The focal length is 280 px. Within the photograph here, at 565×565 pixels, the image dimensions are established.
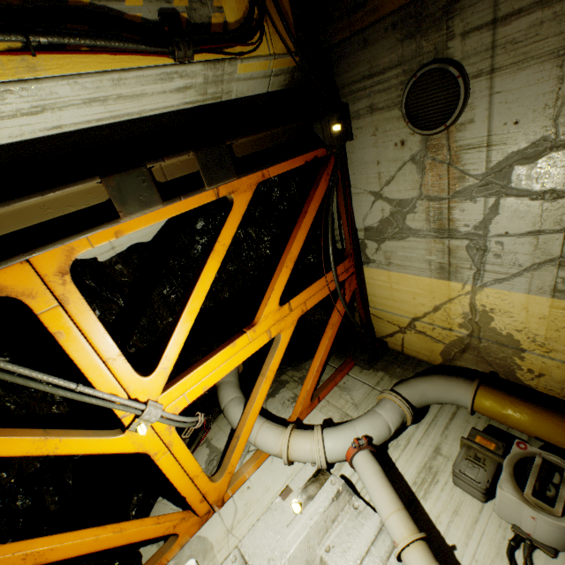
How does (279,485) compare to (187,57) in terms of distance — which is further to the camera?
(279,485)

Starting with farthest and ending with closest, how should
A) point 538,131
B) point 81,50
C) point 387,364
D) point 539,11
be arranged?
point 387,364 → point 538,131 → point 539,11 → point 81,50

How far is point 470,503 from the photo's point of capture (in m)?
3.88

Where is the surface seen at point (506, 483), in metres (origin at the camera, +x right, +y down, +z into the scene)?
(2.75, 2.47, 3.47)

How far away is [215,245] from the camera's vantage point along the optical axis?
376 centimetres

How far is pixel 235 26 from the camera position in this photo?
133 inches

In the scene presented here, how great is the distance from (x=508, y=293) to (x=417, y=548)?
353 centimetres

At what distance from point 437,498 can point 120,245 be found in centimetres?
608

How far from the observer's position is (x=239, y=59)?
3459mm

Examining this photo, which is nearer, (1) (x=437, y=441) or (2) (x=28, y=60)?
(2) (x=28, y=60)

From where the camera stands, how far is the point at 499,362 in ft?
15.9

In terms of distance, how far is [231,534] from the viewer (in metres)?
4.32

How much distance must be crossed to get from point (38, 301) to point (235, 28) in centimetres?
372

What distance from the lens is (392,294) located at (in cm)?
583

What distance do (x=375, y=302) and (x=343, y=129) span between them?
355cm

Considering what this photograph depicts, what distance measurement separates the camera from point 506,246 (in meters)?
3.92

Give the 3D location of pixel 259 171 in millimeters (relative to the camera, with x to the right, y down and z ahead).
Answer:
(-317, -1562, 3982)

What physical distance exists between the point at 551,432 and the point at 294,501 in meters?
3.65

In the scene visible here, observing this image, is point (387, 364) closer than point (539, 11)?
No

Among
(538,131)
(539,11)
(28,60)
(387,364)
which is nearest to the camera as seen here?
(28,60)

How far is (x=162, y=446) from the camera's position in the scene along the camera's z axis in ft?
12.5

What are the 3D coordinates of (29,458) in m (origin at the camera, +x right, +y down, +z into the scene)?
(-3.56, 2.48, 3.97)

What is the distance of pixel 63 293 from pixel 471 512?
567 cm
